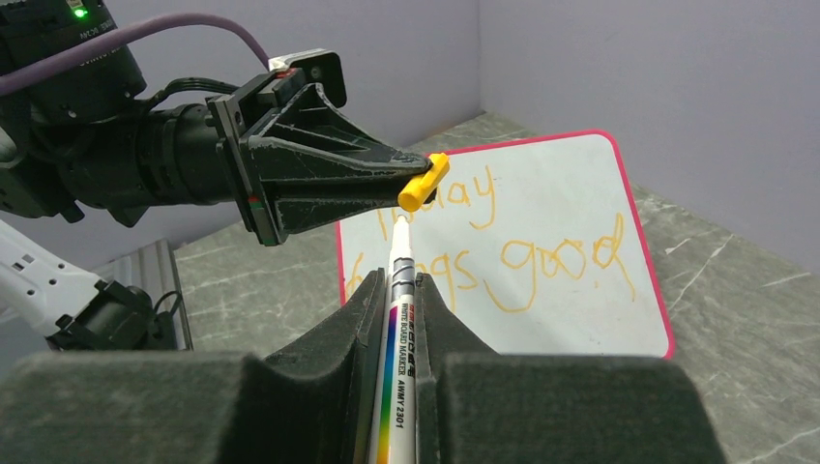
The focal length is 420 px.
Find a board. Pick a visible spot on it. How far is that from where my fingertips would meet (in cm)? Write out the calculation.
Where the fingertips would meet: at (401, 283), depth ≈ 14.9 cm
Board: at (531, 248), depth ≈ 47.6 cm
Ahead = object depth − fingertip depth = 47.6 − 14.9 = 32.7 cm
Right of the fingertips ≈ 13.5 cm
Down from the fingertips ≈ 0.3 cm
Straight-line distance = √(ahead² + right² + down²) = √(32.7² + 13.5² + 0.3²) = 35.4 cm
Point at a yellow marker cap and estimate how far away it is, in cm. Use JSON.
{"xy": [423, 184], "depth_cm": 19.1}
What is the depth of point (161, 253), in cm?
72.4
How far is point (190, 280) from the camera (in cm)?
66.7
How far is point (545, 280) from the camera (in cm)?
46.4
